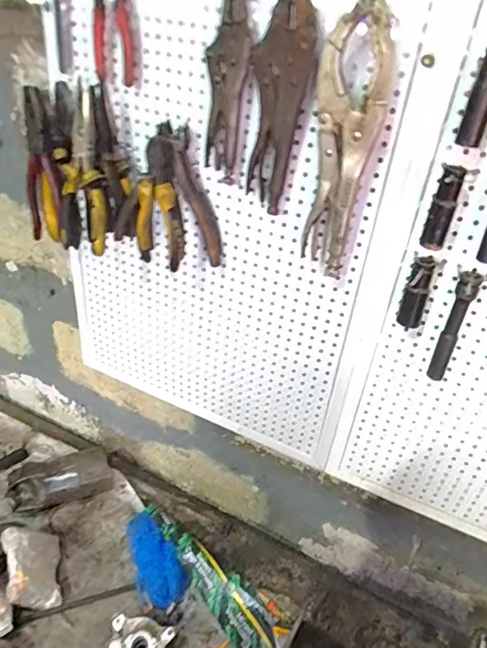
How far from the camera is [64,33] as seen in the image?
60.4cm

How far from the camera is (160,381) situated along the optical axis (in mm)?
843

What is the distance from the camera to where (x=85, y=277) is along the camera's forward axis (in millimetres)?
811

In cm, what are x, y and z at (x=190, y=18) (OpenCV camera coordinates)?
(-5.8, -33.9, 53.3)

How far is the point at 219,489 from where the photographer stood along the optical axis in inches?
38.43

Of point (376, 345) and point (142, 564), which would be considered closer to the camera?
point (376, 345)

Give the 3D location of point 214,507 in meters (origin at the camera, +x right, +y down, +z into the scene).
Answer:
(-0.062, 0.392, 0.983)

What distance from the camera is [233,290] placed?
662mm

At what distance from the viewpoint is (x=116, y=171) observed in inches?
23.88

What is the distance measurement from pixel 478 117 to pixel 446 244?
0.431 feet

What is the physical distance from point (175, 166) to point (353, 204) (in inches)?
8.50

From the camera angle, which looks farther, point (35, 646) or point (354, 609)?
point (354, 609)

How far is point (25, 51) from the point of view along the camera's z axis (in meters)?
0.71

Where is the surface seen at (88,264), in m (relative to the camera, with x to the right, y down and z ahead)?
(-0.256, -0.097, 0.787)

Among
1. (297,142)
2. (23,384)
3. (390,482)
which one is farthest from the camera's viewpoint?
(23,384)

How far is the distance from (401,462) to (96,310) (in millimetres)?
565

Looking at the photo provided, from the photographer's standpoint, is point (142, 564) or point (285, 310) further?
point (142, 564)

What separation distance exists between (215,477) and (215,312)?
0.43 metres

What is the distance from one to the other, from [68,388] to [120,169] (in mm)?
611

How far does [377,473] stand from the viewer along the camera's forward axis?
0.68 m

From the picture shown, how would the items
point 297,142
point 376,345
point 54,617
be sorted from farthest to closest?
point 54,617 > point 376,345 > point 297,142

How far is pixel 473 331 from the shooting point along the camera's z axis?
52.4 centimetres

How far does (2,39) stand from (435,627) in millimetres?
1175
